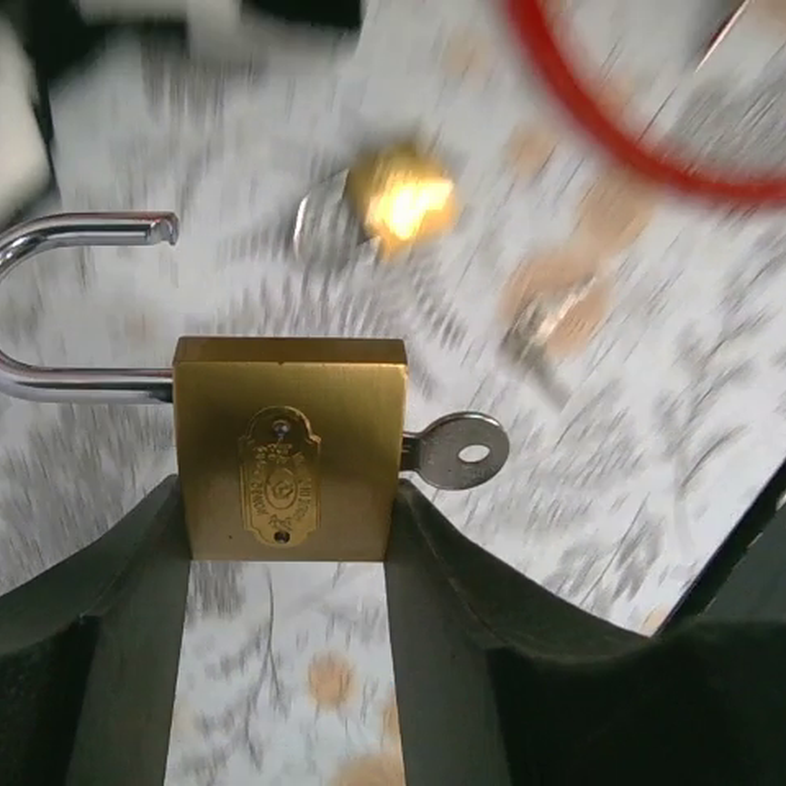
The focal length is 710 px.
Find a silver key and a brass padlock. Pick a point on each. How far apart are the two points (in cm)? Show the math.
Silver key: at (439, 457), depth ≈ 12.6 cm
Brass padlock: at (295, 446), depth ≈ 12.2 cm
Gap in the image plane ≈ 2.6 cm
Depth gap = 12.6 - 12.2 = 0.4 cm
Total distance = √(gap in the image plane² + depth gap²) = √(2.6² + 0.4²) = 2.6 cm
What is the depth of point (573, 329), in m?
0.27
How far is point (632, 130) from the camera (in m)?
0.26
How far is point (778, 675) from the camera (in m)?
0.03
